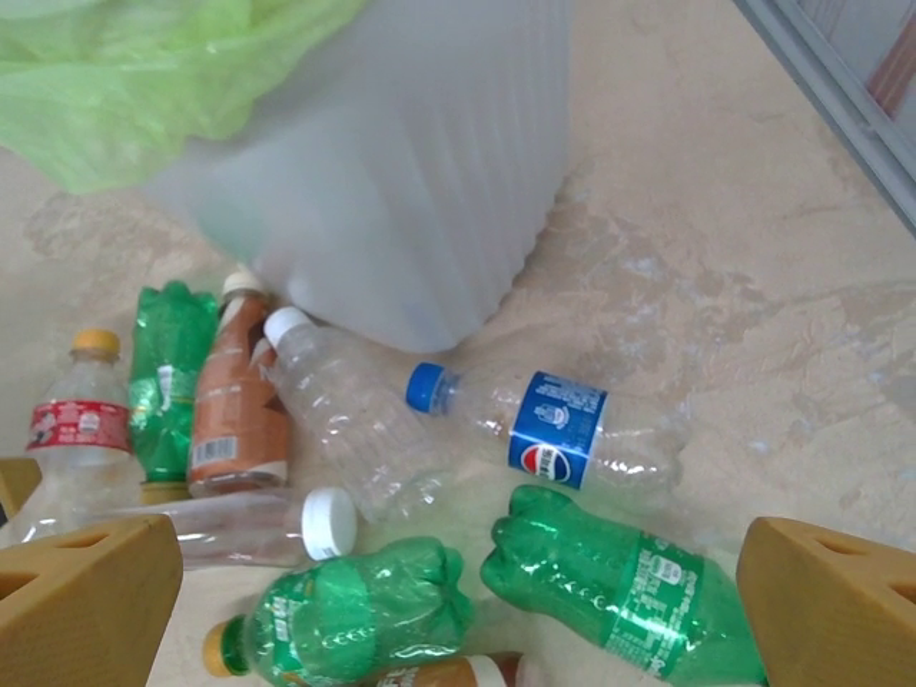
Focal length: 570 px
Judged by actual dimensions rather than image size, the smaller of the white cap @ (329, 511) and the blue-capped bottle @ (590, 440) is the white cap.
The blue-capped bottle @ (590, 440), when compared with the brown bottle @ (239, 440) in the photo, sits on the right.
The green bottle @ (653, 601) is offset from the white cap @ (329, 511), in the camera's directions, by 159 millimetres to the right, 22 millimetres down and 63 millimetres back.
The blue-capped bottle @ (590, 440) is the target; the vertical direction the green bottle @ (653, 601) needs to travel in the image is up.
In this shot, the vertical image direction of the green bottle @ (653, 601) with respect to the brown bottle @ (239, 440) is down.
